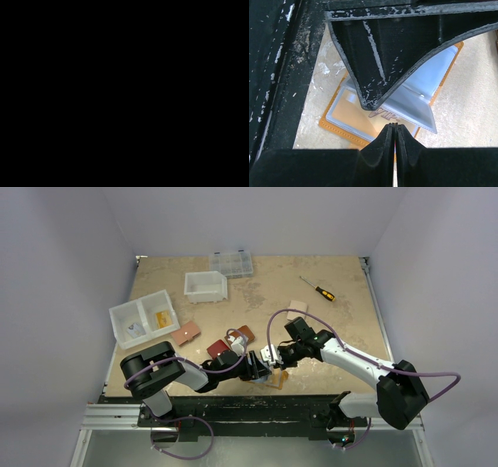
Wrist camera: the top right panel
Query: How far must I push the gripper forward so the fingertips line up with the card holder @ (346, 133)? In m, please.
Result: About 0.034 meters.
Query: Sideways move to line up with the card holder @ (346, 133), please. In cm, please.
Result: Left by 5.4 centimeters.
